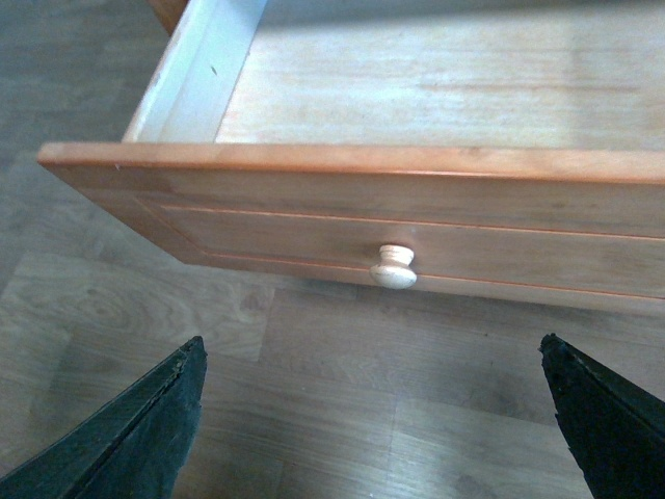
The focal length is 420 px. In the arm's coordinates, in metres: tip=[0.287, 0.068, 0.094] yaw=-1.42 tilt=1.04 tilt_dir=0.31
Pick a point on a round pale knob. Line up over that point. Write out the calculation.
Round pale knob: pixel (393, 274)
Where the gripper would land: (434, 451)
Offset right in the picture ~ -0.001 m
Offset up in the picture ~ 0.064 m
Picture right, in the arm's axes = (cos(yaw), sin(yaw)) = (cos(-1.42), sin(-1.42)) = (0.150, -0.989)
Picture up, in the arm's axes = (-sin(yaw), cos(yaw)) = (0.989, 0.150)
Move = offset right * picture right + offset up * picture up = -0.001 * (0.150, -0.989) + 0.064 * (0.989, 0.150) = (0.063, 0.011) m
Goal = tip + move = (0.287, 0.068) + (0.063, 0.011) = (0.350, 0.079) m
Length of the move = sqrt(0.063**2 + 0.011**2) = 0.064 m
Lined up already (within 0.02 m)? 0.064 >= 0.02, so no
